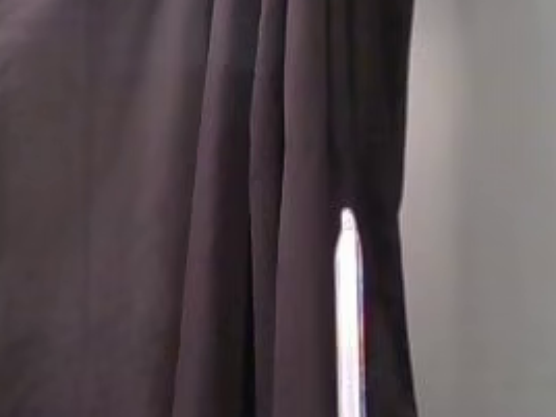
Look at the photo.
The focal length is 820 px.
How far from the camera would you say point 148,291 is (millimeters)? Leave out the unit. 1157
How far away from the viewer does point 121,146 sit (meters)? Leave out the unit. 1.210
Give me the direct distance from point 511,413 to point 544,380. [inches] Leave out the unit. 3.6
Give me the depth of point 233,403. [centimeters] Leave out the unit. 103.7
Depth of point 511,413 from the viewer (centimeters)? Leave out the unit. 108.5
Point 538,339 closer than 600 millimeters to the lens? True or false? false
